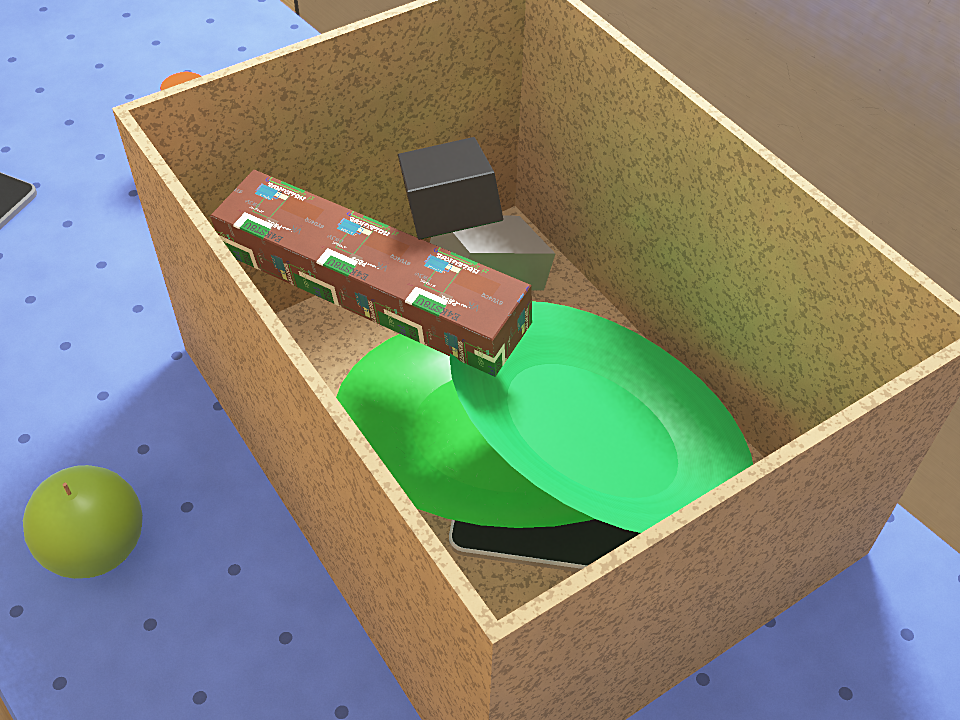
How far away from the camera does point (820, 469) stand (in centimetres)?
52.4

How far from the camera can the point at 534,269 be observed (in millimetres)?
815

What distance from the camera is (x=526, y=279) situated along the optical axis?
0.82m

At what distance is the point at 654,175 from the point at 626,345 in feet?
0.37

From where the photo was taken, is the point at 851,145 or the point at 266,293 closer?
the point at 266,293

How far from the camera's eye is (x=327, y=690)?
0.65m

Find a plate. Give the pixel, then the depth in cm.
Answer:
[603, 419], 67.0 cm

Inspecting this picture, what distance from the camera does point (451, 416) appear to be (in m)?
0.74

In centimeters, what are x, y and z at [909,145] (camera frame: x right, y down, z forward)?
(36.0, -18.0, 91.6)

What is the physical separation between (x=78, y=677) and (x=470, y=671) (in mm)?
292

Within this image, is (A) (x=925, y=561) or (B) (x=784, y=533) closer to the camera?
(B) (x=784, y=533)

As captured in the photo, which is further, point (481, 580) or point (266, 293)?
point (266, 293)

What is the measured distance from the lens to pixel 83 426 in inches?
30.08

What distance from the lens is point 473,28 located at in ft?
2.46

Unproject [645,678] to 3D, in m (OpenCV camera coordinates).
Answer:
(0.091, 0.175, 0.599)

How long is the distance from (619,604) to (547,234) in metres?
0.45

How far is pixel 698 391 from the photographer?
0.71 m

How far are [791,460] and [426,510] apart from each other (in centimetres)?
22.9
